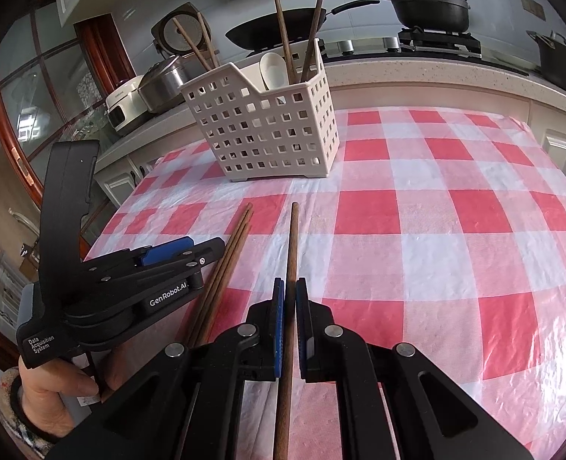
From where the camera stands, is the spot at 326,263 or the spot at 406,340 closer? The spot at 406,340.
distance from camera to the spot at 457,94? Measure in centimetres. About 27.3 centimetres.
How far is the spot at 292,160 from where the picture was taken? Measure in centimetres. About 24.5 centimetres.
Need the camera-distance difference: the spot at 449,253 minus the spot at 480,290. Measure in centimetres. About 2.9 centimetres.
